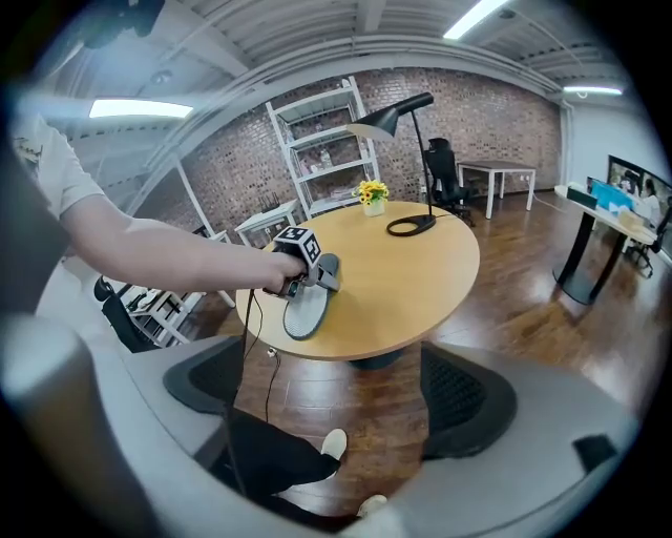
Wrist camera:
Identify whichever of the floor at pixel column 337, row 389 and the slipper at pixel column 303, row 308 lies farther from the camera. The floor.
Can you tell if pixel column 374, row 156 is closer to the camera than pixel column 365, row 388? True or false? False.
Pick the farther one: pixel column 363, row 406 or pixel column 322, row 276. Pixel column 363, row 406.
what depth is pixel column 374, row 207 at Approximately 88.5 centimetres.
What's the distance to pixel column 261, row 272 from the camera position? Approximately 25.9 centimetres.
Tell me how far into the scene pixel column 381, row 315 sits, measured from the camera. Approximately 37.2 centimetres.
